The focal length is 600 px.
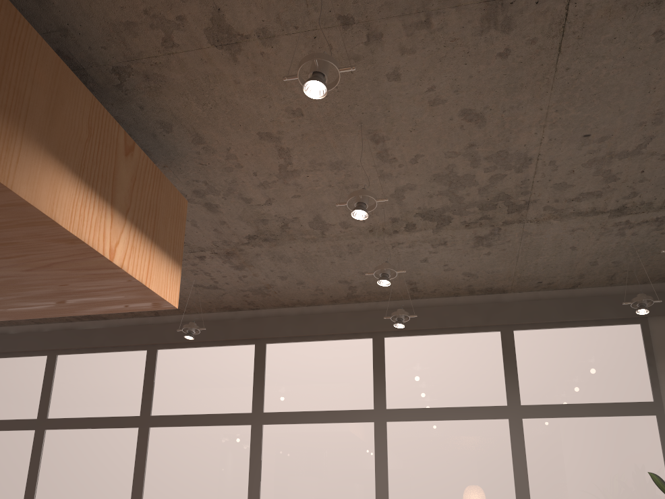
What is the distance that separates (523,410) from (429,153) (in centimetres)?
238

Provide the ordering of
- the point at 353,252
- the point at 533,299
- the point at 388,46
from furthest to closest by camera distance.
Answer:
the point at 533,299
the point at 353,252
the point at 388,46

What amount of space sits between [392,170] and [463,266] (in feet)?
4.61

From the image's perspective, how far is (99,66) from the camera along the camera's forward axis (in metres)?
2.46

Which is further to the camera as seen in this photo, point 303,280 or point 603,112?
point 303,280

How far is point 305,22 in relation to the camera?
225cm

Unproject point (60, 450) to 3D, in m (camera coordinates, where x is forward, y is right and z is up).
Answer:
(5.04, -2.39, -1.76)

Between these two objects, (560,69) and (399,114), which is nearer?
(560,69)

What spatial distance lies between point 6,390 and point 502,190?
15.6 ft

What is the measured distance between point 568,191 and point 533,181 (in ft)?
0.81

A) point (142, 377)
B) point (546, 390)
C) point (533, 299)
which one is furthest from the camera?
point (142, 377)

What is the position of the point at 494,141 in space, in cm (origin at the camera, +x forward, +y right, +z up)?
(292, 77, 51)

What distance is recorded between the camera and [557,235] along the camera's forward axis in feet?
12.6

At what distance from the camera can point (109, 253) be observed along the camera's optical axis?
2279 millimetres

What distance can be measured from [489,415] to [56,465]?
3.70 meters

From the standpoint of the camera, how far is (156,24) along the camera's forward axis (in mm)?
2261

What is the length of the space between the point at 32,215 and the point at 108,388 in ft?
12.0

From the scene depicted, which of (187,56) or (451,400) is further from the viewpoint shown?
(451,400)

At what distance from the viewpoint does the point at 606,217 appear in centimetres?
362

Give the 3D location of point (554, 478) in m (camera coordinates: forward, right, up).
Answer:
(4.17, 1.60, -1.64)

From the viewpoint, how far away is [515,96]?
2.62 m

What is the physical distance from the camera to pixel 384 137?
290 cm

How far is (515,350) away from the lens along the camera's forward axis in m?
4.60
